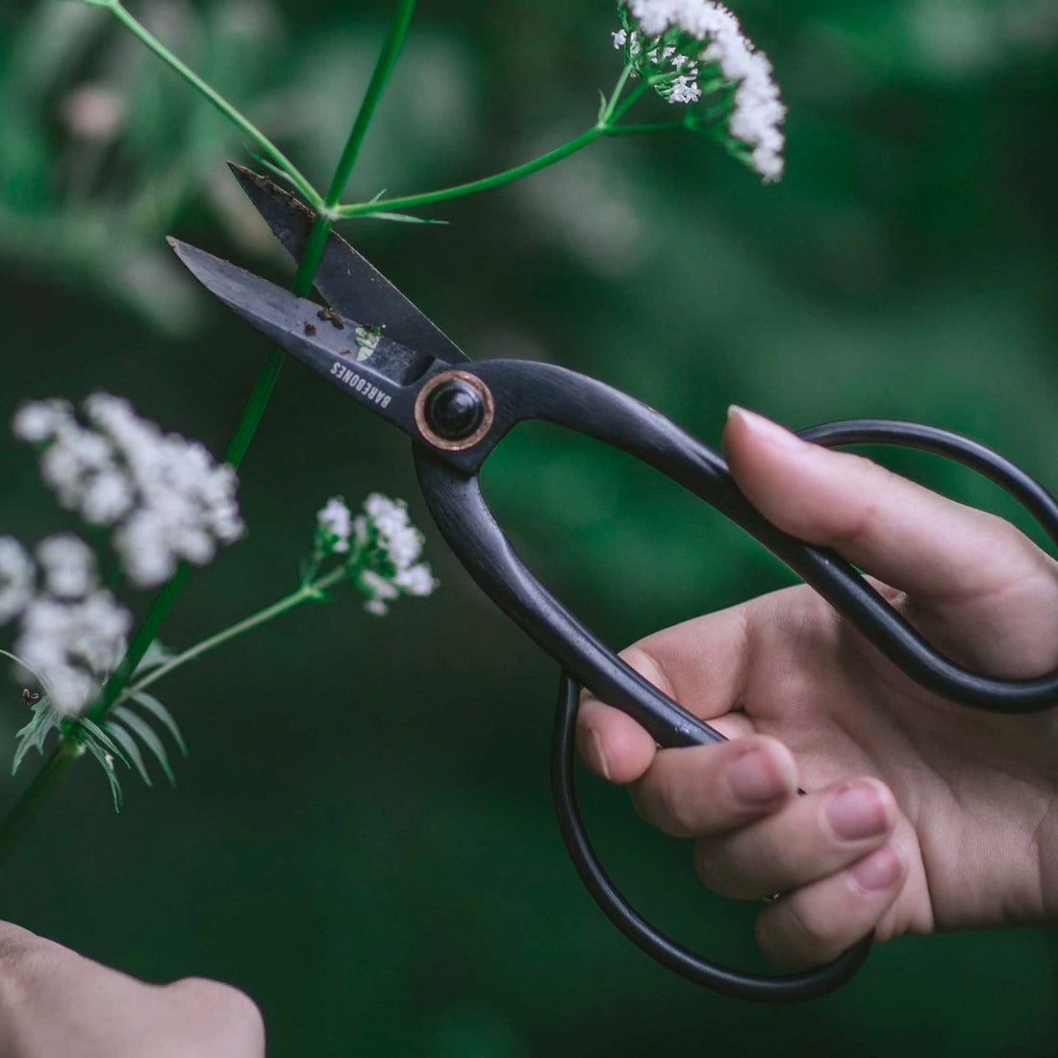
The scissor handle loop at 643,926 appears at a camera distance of 323 mm.
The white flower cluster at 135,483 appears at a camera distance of 271 mm.
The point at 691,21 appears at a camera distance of 277 mm.
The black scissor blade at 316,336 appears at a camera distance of 305 mm.
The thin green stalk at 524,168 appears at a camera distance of 274 mm.
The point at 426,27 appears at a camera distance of 403 mm.
